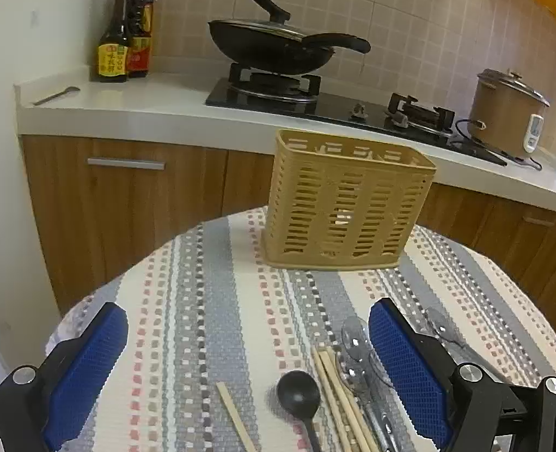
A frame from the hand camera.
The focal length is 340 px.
> What's the z-distance of the point at (483, 344) from the camera? Reply in plain English.
It's roughly 32.1 cm from the lens.
> How far apart, point to point, are the point at (197, 95) and the point at (483, 344)? Reply in plain English.
About 66.6 cm apart.
> How far from the camera would you say the point at (228, 29) is? Reply in plain English.
The point at (228, 29) sits about 61.7 cm away.
